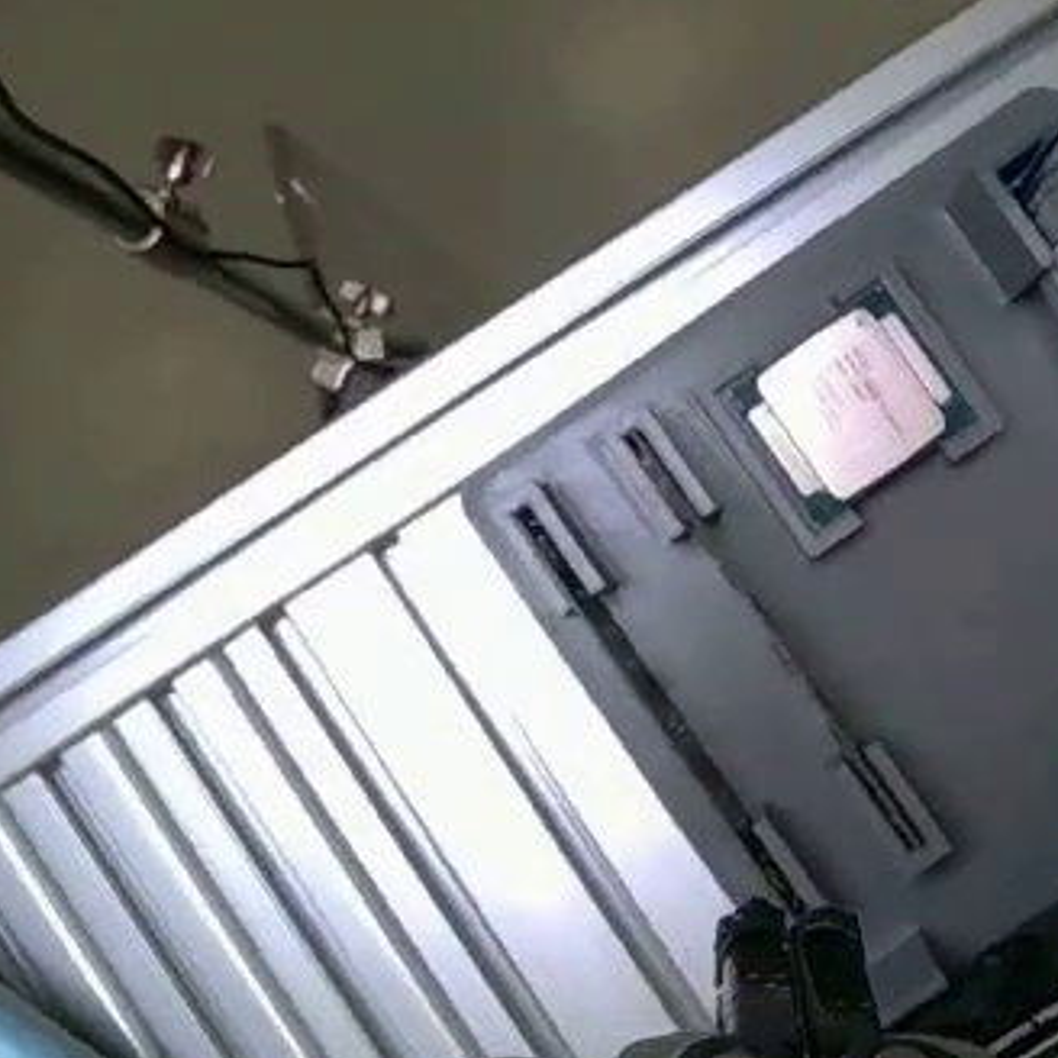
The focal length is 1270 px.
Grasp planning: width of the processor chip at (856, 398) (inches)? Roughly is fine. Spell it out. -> two inches
